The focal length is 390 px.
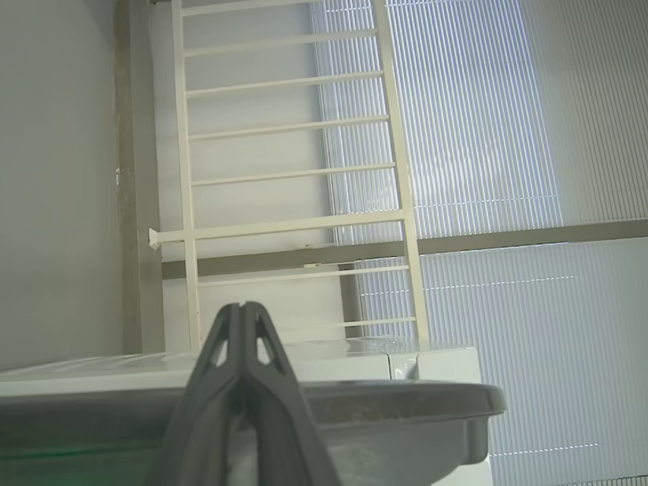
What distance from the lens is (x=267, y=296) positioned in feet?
3.739

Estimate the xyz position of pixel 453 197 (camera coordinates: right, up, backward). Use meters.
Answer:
(0.385, 0.138, -1.262)

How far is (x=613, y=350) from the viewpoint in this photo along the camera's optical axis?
1249 mm

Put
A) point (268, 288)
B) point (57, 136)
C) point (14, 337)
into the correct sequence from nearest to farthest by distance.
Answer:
1. point (14, 337)
2. point (57, 136)
3. point (268, 288)

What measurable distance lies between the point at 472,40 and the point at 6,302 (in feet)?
5.043

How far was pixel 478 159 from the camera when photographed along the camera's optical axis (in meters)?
1.301

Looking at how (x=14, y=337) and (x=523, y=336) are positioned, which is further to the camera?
(x=523, y=336)

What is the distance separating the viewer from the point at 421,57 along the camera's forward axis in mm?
1340

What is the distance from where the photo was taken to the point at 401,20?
1.351 m

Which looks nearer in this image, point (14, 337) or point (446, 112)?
point (14, 337)

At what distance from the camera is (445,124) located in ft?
4.294

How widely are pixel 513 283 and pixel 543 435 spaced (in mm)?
435

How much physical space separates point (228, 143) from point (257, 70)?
27.3 cm

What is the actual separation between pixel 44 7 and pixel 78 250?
625 millimetres

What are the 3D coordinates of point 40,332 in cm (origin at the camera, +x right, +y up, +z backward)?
(-59.5, -19.2, -71.3)

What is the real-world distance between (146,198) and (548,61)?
1.391 m

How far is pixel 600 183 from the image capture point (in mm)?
1334

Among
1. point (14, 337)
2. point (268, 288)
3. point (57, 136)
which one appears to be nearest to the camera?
point (14, 337)

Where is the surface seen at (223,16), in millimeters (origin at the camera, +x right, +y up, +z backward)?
(-350, 792, -1296)

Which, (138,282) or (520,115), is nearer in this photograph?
(138,282)

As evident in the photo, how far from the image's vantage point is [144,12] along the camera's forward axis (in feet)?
4.231

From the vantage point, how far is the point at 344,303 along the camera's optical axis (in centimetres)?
115.2

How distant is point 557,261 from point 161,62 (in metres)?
1.448
